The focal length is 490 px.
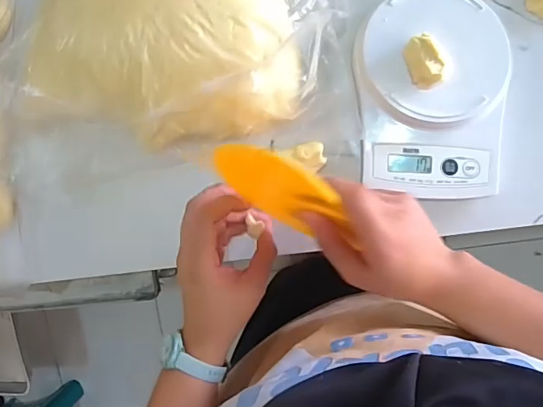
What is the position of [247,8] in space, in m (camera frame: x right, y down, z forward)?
(-0.025, -0.164, 0.394)

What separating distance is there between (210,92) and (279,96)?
0.06 m

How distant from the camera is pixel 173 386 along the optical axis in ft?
1.25

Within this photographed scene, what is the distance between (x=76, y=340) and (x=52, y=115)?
107.7 centimetres

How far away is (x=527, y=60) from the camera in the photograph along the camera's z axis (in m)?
0.40

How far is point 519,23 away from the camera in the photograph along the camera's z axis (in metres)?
0.40

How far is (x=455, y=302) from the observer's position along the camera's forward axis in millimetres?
331

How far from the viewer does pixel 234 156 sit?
0.32 metres

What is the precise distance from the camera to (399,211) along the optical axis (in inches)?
12.73

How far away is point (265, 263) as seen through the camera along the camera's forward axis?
40.3 cm

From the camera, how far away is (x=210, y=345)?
0.38 meters

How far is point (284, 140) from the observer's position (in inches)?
17.53

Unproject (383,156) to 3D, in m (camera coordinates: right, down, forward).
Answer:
(0.094, -0.041, 0.411)

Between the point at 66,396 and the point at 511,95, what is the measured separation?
138.1 cm

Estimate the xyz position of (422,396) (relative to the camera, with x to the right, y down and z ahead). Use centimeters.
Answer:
(6.4, 8.4, 19.5)
